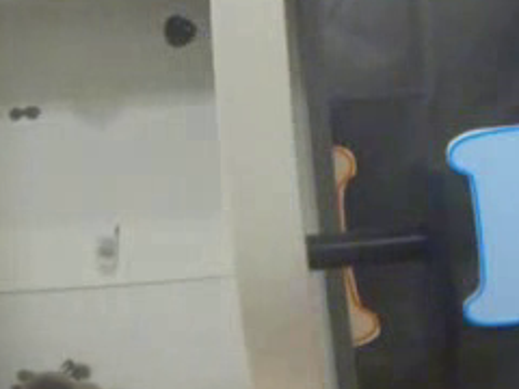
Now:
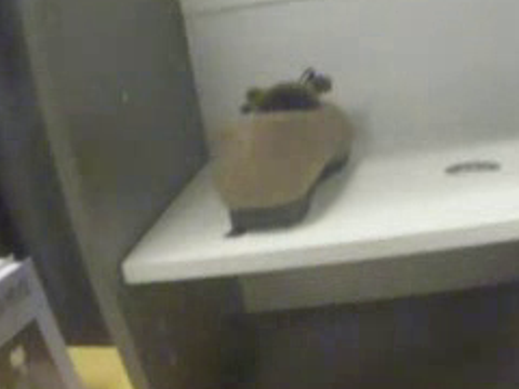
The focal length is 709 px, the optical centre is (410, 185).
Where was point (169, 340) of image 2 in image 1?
out of view
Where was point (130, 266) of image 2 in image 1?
out of view
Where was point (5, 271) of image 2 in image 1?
out of view
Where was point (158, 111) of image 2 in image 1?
out of view
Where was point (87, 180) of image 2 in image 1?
out of view
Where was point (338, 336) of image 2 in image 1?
out of view
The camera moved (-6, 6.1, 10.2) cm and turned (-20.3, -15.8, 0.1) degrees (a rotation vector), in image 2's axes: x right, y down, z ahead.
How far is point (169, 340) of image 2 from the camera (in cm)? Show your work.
Same point in image 1: out of view, so can't triangulate
Depth by eye ≈ 49.9 cm
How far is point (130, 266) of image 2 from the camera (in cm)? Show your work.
Same point in image 1: out of view, so can't triangulate
Depth by eye ≈ 42.5 cm
